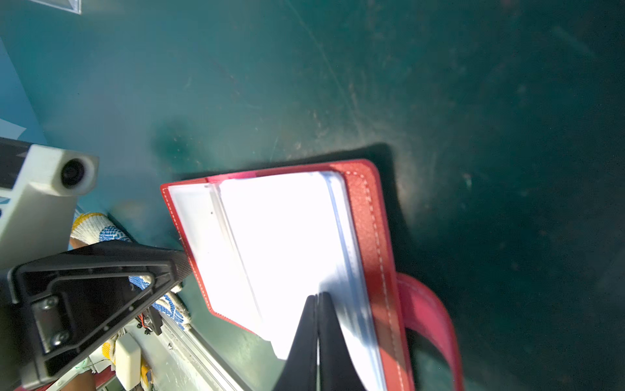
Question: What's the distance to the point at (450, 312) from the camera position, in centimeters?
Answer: roughly 7.2 cm

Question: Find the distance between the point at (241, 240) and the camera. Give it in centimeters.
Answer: roughly 11.2 cm

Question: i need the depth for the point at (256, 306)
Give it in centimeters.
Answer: roughly 12.5 cm

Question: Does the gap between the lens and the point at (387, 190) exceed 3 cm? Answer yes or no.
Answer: yes

